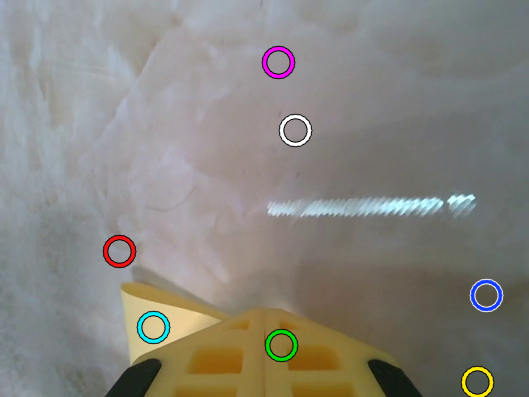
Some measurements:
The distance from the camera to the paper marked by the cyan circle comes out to 13.8 cm.
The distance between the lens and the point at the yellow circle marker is 7.5 cm.
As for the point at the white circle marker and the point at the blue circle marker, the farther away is the point at the white circle marker.
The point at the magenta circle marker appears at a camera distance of 9.7 cm.
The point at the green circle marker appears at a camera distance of 6.9 cm.
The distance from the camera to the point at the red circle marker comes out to 15.9 cm.
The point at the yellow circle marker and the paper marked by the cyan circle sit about 11.7 cm from each other.
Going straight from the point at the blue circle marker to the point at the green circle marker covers 4.8 cm.
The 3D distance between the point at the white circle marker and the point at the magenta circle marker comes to 2.1 cm.
